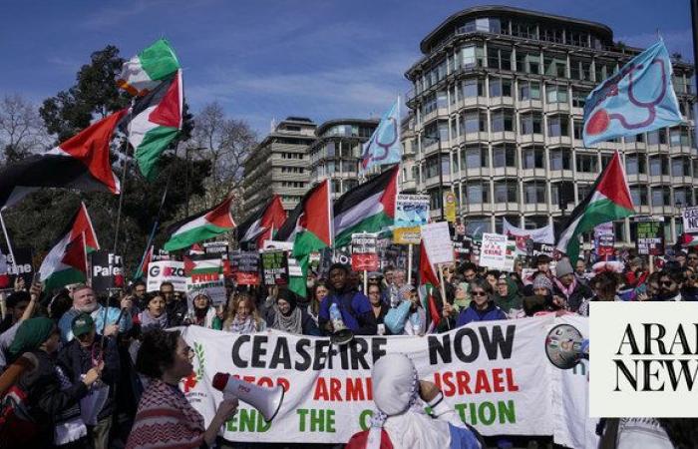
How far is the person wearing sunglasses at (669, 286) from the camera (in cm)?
766.8
